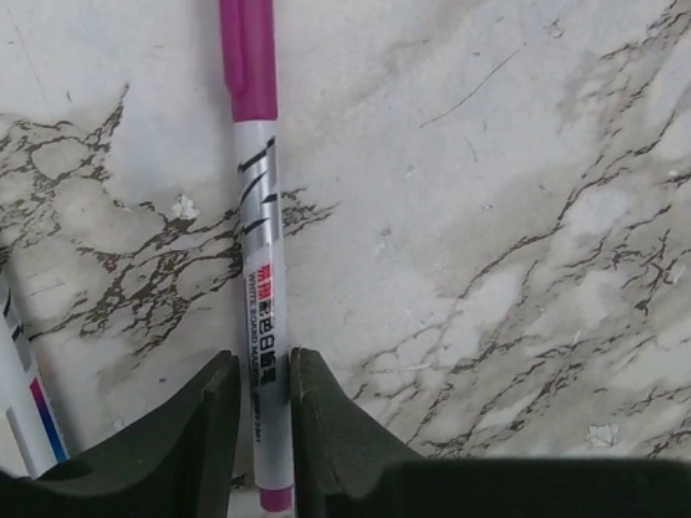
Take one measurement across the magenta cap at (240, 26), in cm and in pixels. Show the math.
Physical size ≈ 1.2 cm
Edge pixels: (221, 27), (274, 25)
Size in pixels = √((274 - 221)² + (27 - 25)²) = 53 px
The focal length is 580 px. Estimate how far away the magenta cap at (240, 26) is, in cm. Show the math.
Distance = focal length · physical size / size in pixels = 580 · 1.2 / 53 = 13.1 cm
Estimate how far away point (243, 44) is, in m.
0.13
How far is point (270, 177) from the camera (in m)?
0.14
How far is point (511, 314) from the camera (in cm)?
16.8
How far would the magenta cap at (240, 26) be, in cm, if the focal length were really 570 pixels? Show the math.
Distance = focal length · physical size / size in pixels = 570 · 1.2 / 53 = 12.9 cm
